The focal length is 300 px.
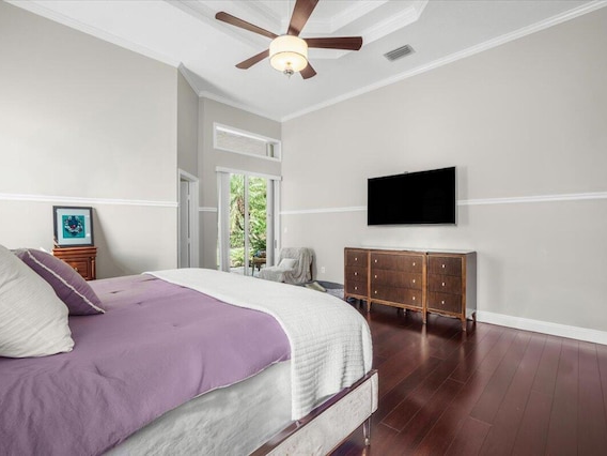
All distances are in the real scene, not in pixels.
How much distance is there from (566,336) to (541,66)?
9.61ft

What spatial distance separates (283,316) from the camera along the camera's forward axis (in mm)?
1359

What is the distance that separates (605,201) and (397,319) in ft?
7.99

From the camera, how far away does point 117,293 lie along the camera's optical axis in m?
1.83

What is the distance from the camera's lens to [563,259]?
321 cm

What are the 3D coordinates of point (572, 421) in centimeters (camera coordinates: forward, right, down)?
(183, 163, 117)

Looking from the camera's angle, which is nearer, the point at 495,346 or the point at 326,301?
the point at 326,301

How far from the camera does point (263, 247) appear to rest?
6.53 m

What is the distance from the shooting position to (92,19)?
11.3ft

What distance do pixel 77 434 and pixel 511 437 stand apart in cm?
208

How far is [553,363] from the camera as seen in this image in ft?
8.50

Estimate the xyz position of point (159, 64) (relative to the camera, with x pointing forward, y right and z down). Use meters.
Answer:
(4.14, -1.98, -2.25)

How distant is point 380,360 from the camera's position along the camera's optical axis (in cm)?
265

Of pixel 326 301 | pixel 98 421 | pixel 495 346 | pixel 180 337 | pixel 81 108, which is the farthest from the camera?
pixel 81 108

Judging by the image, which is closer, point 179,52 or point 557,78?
point 557,78

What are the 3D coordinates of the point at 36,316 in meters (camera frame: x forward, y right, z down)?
(0.94, -0.84, 0.28)

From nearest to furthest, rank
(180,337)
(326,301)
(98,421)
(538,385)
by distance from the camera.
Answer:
(98,421) → (180,337) → (326,301) → (538,385)

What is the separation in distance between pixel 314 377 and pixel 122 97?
4.18 metres

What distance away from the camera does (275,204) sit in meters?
6.41

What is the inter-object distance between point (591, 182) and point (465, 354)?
2.18 m

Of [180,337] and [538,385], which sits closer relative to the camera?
[180,337]

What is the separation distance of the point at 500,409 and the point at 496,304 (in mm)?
1976

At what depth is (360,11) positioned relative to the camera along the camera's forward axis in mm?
3425
